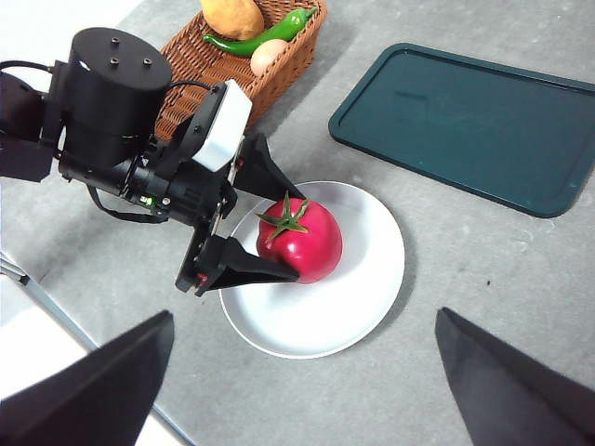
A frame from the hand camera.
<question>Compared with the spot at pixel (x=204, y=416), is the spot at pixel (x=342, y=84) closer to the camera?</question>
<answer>no</answer>
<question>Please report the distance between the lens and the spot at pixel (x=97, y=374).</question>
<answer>approx. 85 millimeters</answer>
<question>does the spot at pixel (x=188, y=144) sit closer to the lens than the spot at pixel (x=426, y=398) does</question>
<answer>yes</answer>
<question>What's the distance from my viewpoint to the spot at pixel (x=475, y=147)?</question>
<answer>approx. 430 millimeters</answer>
